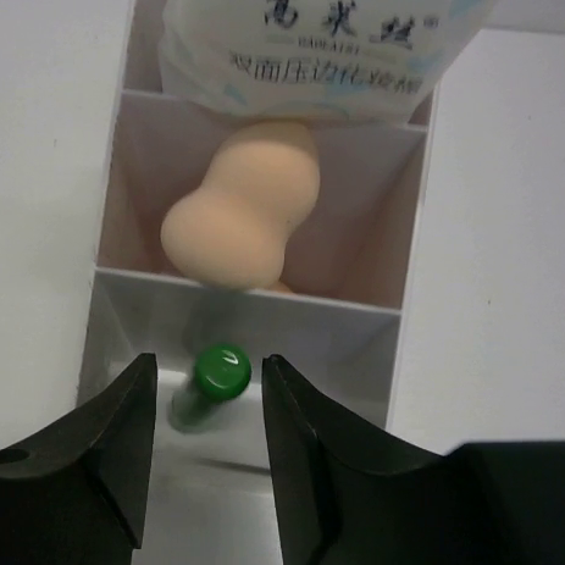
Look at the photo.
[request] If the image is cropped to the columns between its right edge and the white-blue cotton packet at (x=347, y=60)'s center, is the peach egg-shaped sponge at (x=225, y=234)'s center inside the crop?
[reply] no
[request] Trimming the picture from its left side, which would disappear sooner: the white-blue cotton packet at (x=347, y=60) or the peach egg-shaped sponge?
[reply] the peach egg-shaped sponge
